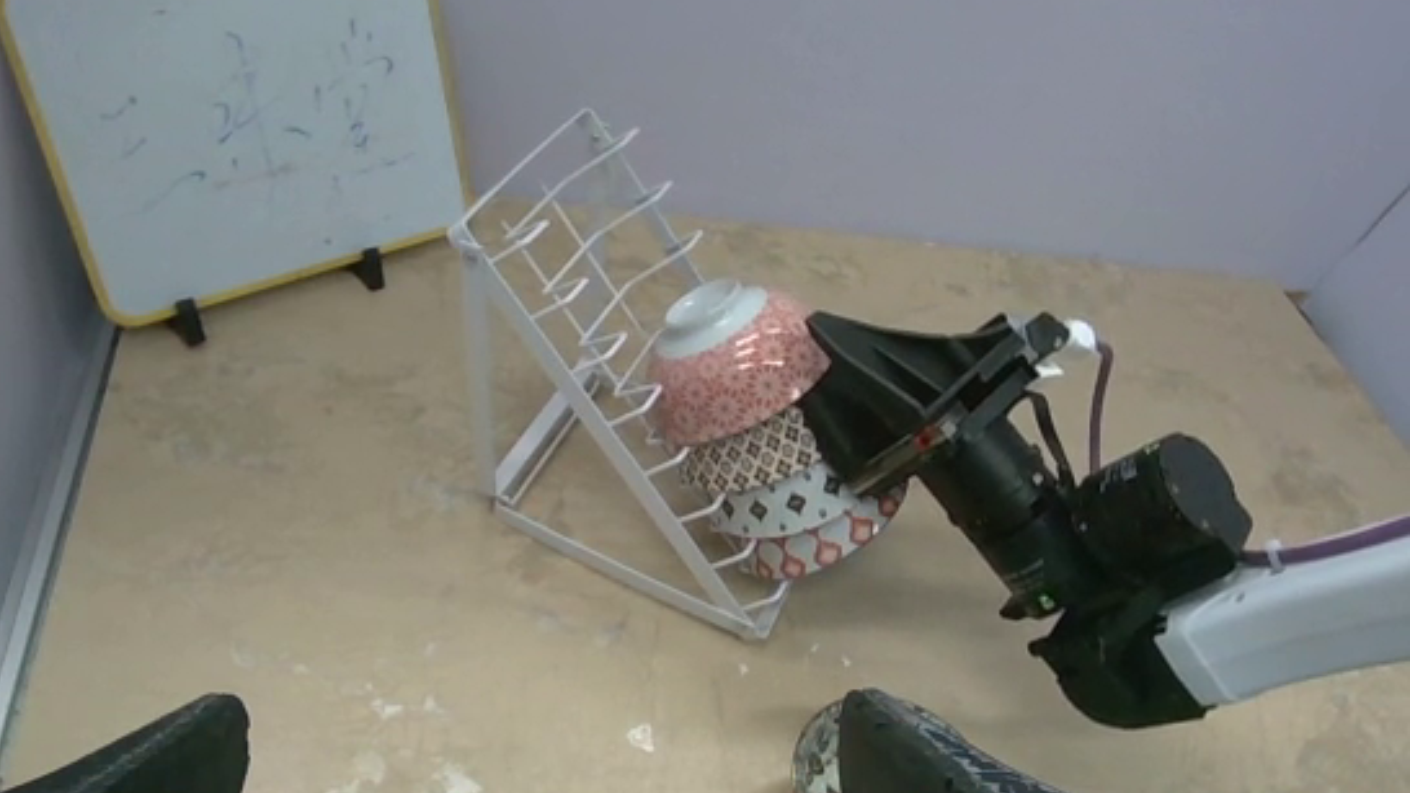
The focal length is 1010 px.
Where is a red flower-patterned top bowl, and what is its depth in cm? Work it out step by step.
Location: (734, 355)
Endpoints: (651, 382), (807, 329)
Span in pixels = √((807 − 651)² + (382 − 329)²) = 165 px
True span ≈ 9.0 cm
Distance from the camera = focal length × true span / span in pixels = 1010 × 9.0 / 165 = 55.1 cm
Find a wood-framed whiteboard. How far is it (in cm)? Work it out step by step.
Location: (241, 112)
Endpoints: (45, 156), (449, 80)
Span in pixels = √((449 − 45)² + (156 − 80)²) = 411 px
True span ≈ 29.7 cm
Distance from the camera = focal length × true span / span in pixels = 1010 × 29.7 / 411 = 73.0 cm
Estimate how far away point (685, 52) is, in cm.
81.2
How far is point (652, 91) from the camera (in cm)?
83.5
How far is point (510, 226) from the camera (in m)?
0.861
